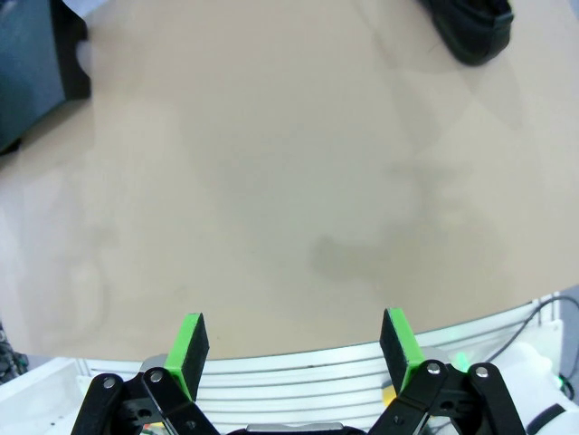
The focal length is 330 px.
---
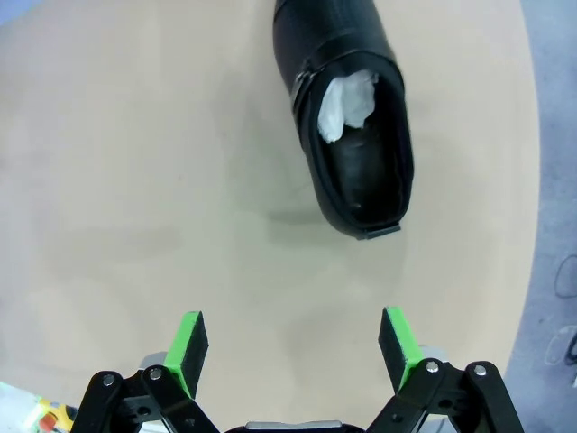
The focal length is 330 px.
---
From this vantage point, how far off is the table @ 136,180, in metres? Its depth is about 0.302 meters.
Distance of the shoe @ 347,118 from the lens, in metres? Its depth is about 0.237 meters.
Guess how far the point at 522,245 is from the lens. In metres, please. Its depth is about 0.298 meters.
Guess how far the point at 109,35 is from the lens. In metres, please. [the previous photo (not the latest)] 0.407 meters from the camera.
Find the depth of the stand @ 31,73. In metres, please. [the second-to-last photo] The camera is 0.355 meters from the stand @ 31,73.
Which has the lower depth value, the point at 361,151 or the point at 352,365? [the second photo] Pretty sure it's the point at 361,151.
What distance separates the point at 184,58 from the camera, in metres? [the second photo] The camera is 0.273 meters from the point at 184,58.
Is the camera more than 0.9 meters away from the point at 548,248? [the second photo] Yep
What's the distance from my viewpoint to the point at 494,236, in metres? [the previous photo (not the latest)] Looks like 0.324 meters.
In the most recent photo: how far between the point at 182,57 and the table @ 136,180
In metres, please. approx 0.129 meters
